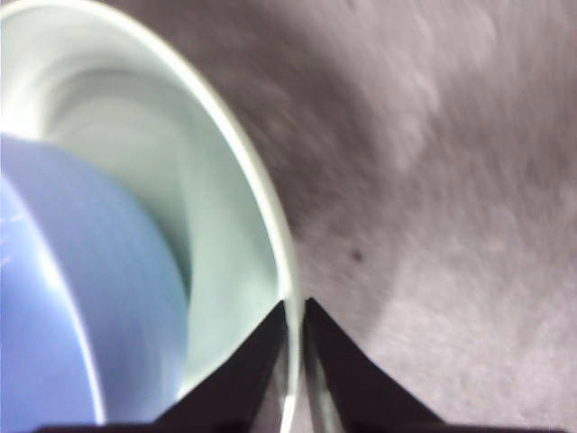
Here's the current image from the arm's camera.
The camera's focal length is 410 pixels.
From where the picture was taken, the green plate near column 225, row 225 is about 0.148 m away.
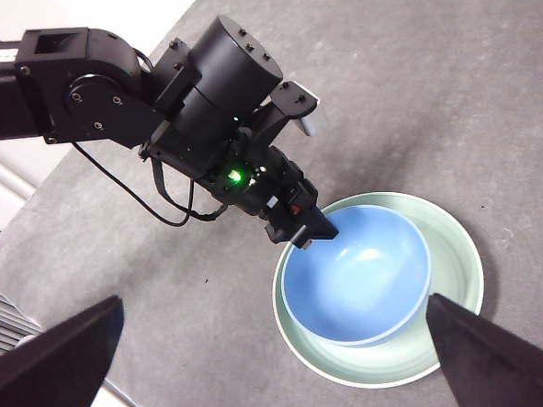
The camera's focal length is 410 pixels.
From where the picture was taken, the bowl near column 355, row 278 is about 0.409 m away.
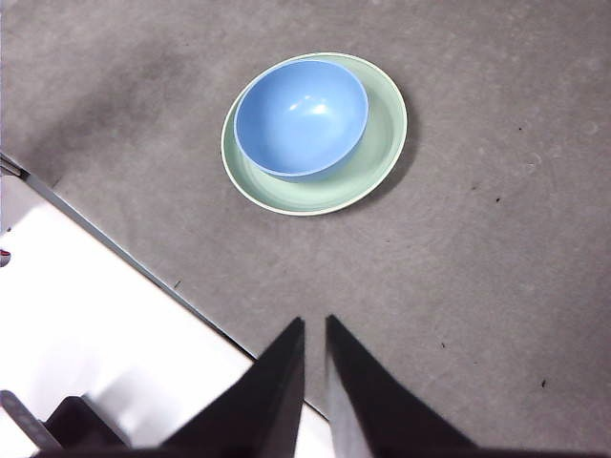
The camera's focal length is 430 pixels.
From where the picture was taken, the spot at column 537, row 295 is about 0.375 m away.
